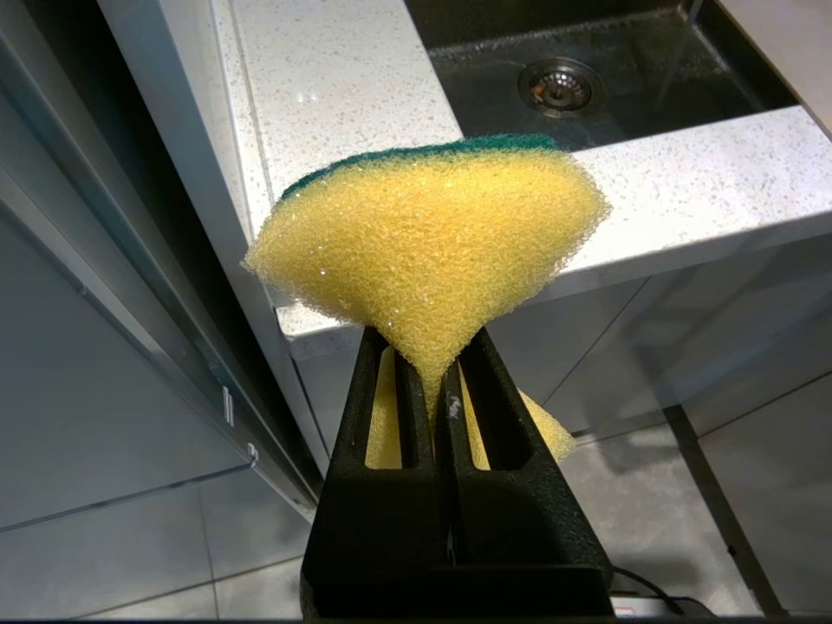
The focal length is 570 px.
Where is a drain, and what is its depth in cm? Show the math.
Pixel: (561, 87)
Endpoints: (518, 87), (603, 87)
Size in the image = 603 − 518 = 85 px
True size ≈ 11.3 cm
Depth = focal length × true size / size in the image = 570 × 11.3 / 85 = 75.8 cm
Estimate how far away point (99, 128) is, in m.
0.209
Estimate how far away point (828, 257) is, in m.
0.524
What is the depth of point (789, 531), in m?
0.883
